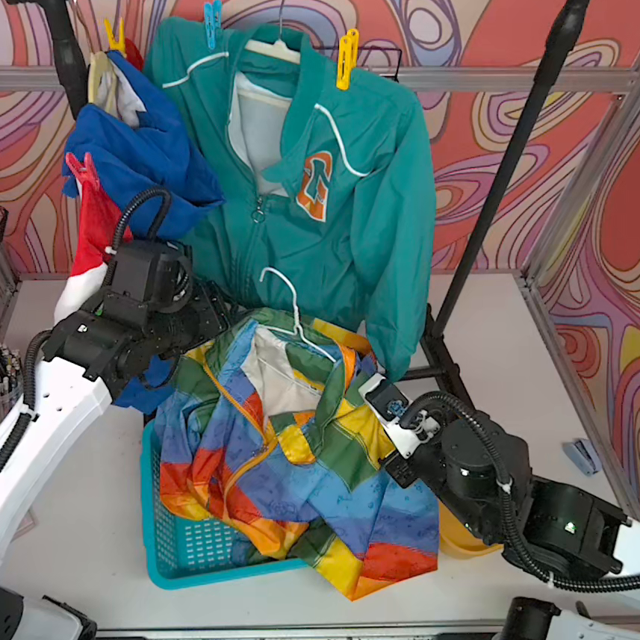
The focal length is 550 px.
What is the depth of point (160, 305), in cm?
57.3
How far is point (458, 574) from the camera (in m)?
0.829
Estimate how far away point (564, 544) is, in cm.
47.8
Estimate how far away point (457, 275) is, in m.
0.950
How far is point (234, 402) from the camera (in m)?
0.785
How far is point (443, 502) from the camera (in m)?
0.570
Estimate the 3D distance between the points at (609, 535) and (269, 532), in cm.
41.0
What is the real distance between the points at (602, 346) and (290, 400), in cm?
66.1
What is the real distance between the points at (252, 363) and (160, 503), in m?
0.259
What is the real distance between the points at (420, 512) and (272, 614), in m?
0.281
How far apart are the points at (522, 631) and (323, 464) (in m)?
0.307
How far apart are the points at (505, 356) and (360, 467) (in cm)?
53.8
